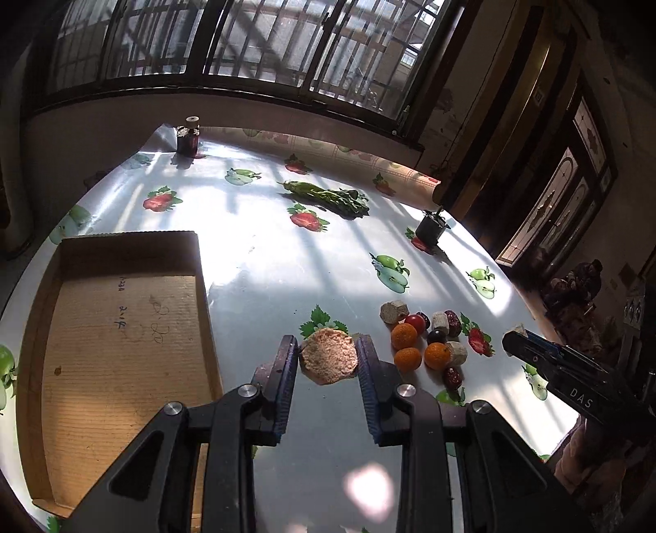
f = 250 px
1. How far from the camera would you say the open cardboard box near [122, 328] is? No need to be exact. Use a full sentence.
The camera is separated from the open cardboard box near [122, 328] by 0.19 metres.
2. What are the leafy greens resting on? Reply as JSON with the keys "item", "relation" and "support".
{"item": "leafy greens", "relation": "on", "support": "table"}
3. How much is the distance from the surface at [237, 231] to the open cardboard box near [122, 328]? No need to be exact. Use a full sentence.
The surface at [237, 231] and the open cardboard box near [122, 328] are 0.22 metres apart.
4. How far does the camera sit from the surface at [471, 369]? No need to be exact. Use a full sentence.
The distance from the camera to the surface at [471, 369] comes out to 0.31 metres.
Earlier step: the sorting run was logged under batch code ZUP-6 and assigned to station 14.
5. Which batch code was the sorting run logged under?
The sorting run was logged under batch code ZUP-6.
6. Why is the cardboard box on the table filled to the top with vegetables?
It isn't; the box is empty.
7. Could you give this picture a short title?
Robot Gripper at a Sunlit Table
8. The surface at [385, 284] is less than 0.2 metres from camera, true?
No.
